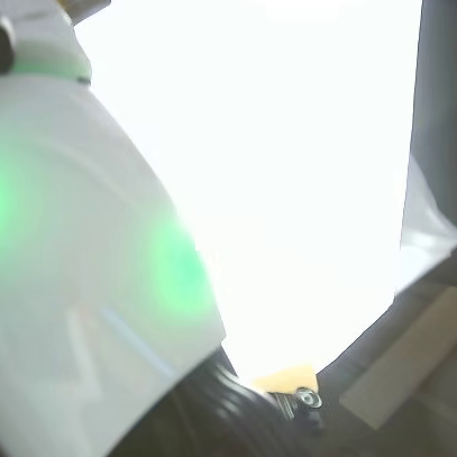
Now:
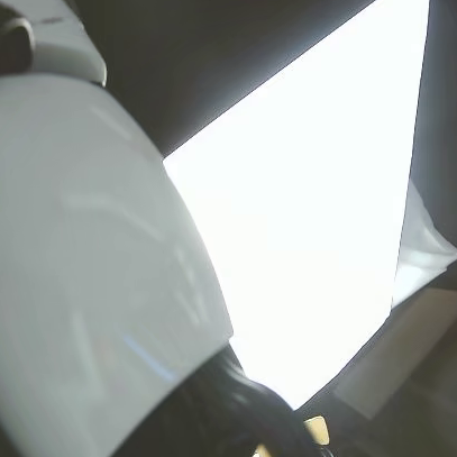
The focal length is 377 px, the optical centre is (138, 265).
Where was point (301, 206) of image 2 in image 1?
[296, 165]
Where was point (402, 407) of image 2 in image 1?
[410, 418]
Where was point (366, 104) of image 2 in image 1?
[363, 64]
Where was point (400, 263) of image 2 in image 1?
[402, 244]
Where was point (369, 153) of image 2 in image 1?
[367, 117]
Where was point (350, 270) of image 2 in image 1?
[350, 244]
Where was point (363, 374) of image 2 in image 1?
[369, 383]
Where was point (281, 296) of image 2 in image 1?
[276, 262]
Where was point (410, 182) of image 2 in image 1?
[412, 158]
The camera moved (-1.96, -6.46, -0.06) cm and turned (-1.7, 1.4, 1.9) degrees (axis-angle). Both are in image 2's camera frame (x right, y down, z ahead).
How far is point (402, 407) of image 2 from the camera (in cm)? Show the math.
In image 1: (410, 418)
Lens distortion: too large to triangulate
Depth ≈ 191.9 cm
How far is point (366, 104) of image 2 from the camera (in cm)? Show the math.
In image 1: (363, 64)
Lens distortion: too large to triangulate
Depth ≈ 39.3 cm
